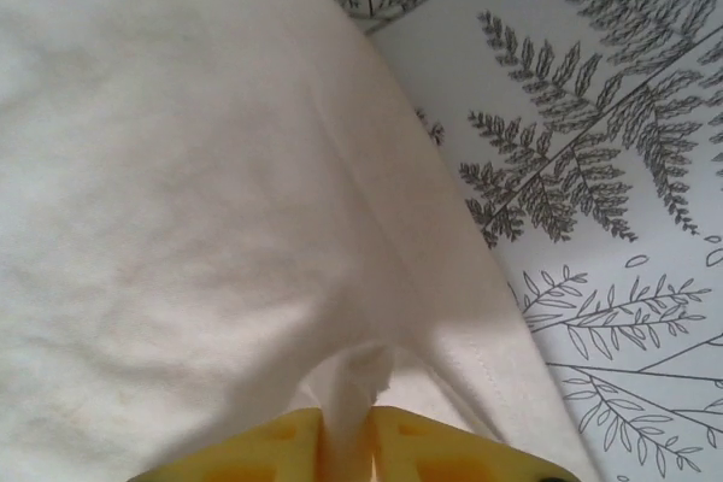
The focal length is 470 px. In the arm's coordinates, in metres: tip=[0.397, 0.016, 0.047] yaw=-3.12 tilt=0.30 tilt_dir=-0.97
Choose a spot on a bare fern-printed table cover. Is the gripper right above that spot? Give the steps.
Bare fern-printed table cover: pixel (627, 203)
Going straight down, the gripper lands at: (346, 429)
Gap right in the picture ≈ 0.061 m
Gap up in the picture ≈ 0.042 m
Picture right, in the arm's axes = (cos(yaw), sin(yaw)) = (cos(-3.12), sin(-3.12)) = (-1.000, -0.022)
Picture up, in the arm's axes = (-sin(yaw), cos(yaw)) = (0.022, -1.000)
Move = gap right * picture right + gap up * picture up = 0.061 * (-1.000, -0.022) + 0.042 * (0.022, -1.000) = (-0.060, -0.043) m
New position = tip + move = (0.397, 0.016) + (-0.060, -0.043) = (0.337, -0.027) m
Length of the move = sqrt((-0.060)^2 + (-0.043)^2) = 0.074 m
Lined up (within 0.02 m)? 0.074 >= 0.02, so no
